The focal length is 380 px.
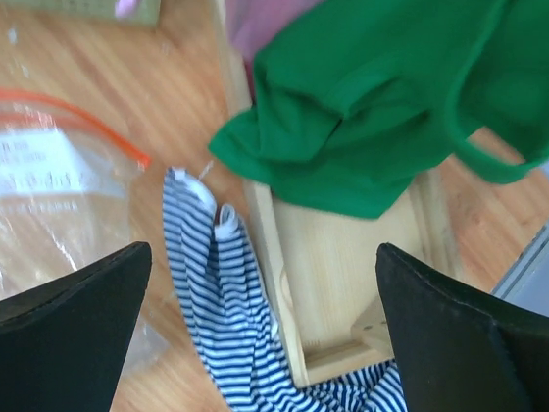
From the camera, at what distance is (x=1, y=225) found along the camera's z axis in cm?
32.8

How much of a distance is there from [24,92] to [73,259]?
20.7cm

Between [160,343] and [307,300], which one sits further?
[307,300]

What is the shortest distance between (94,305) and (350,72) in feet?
0.875

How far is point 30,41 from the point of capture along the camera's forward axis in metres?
0.419

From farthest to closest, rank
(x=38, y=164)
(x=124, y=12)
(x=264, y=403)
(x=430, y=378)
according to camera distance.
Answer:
1. (x=264, y=403)
2. (x=38, y=164)
3. (x=124, y=12)
4. (x=430, y=378)

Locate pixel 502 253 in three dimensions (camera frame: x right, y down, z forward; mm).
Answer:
(335, 70, 553)

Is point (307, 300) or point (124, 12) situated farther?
point (307, 300)

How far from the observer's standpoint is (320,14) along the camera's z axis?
0.302m

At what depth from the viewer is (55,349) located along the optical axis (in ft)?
0.286

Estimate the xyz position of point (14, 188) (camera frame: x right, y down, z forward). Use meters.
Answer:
(-0.222, -0.015, 0.325)

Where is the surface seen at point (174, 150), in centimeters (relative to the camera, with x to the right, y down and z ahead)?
(-11.7, -6.4, 44.5)

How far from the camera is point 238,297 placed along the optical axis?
40.8 cm

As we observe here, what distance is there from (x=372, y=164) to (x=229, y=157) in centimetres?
17.0

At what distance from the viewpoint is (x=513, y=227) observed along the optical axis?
565mm

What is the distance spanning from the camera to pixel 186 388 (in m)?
0.413

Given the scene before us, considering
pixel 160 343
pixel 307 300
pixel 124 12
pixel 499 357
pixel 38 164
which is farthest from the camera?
pixel 307 300

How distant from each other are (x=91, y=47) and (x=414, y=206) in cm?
44.4

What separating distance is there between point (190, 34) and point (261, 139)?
18.7cm

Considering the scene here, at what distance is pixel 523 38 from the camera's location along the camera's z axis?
0.201 m

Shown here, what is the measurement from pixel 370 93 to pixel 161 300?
30.1cm

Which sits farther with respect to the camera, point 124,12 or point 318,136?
point 318,136

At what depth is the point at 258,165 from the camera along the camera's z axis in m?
0.406
